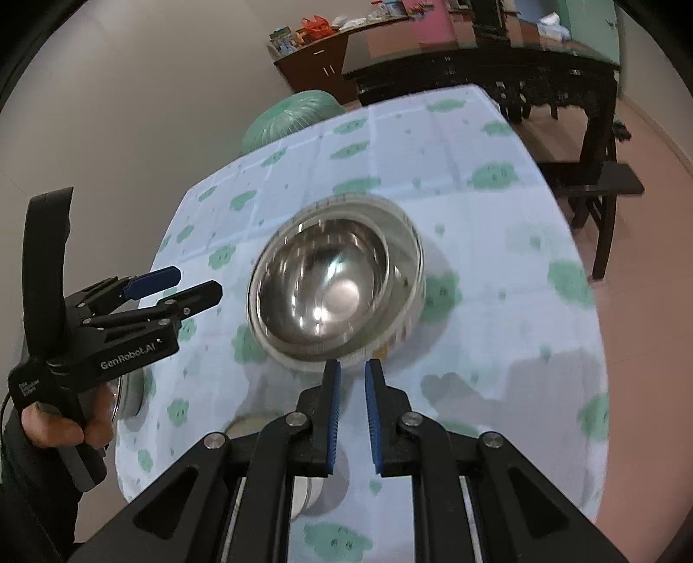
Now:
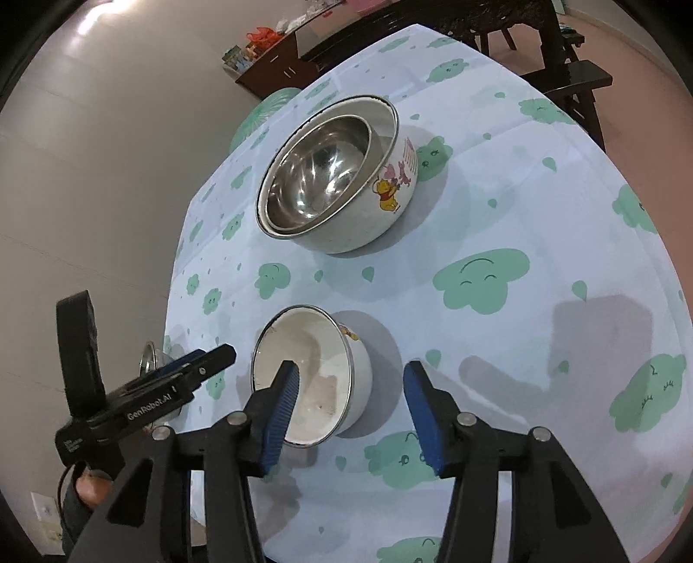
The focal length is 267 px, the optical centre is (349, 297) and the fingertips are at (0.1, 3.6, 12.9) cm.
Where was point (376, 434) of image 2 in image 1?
[316, 518]
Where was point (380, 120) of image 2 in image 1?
[403, 253]
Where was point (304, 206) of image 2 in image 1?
[295, 306]
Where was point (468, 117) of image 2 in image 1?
[494, 259]
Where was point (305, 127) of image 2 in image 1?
[321, 209]
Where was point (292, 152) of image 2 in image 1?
[300, 233]
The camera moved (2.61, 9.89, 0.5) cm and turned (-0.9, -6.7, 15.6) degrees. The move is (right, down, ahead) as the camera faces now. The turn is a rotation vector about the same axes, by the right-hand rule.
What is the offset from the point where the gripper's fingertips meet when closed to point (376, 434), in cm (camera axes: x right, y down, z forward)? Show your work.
Match in image 1: (316, 518)
Lens distortion: too large to triangulate
Depth by eye ≈ 17.9 cm
Right of the camera ≈ 2.0 cm
Down from the camera ≈ 10.2 cm
From the fingertips = (right, down, depth) - fingertips = (2.0, 10.2, 17.9) - (0.1, 3.6, 12.9) = (1.9, 6.6, 5.0) cm
If I closed now, would that point be between the fingertips? no
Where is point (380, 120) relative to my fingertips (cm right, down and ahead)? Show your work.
Match in image 1: (403, 253)
Lens distortion: too large to triangulate
Depth by eye ≈ 18.7 cm
Right of the camera ≈ 2.6 cm
Down from the camera ≈ -14.8 cm
From the fingertips = (right, down, depth) - fingertips = (2.6, -14.8, 18.7) - (0.1, 3.6, 12.9) = (2.5, -18.4, 5.8) cm
If I closed now, would that point be between the fingertips? no
